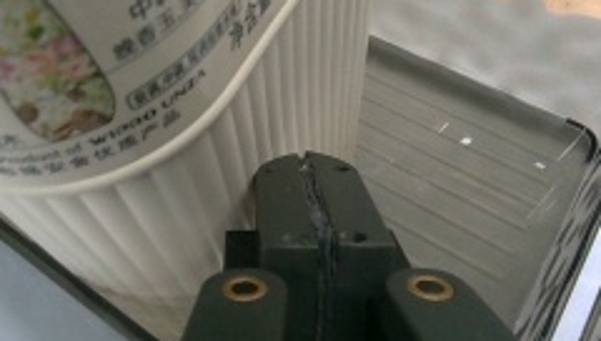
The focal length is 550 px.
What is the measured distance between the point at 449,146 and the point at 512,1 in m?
0.053

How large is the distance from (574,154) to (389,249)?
0.146 meters

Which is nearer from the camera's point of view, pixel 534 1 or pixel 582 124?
pixel 534 1

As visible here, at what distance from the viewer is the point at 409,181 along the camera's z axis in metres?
0.196

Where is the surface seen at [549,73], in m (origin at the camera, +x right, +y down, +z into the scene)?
(0.086, -0.033, 0.196)

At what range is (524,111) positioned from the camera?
209mm

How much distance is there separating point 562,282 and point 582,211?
0.074 ft

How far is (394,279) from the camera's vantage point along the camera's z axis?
73 mm

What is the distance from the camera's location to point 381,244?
81mm

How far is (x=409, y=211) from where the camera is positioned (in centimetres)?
19.1

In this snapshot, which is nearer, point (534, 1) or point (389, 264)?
point (389, 264)

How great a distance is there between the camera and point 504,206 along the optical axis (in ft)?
0.629

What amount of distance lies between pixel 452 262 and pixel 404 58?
8.5 cm

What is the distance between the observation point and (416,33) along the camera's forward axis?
0.707 ft

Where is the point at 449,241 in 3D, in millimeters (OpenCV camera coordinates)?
(49, 24, 185)

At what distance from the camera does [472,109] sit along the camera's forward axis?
21.0 cm

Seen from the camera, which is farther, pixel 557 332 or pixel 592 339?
pixel 557 332
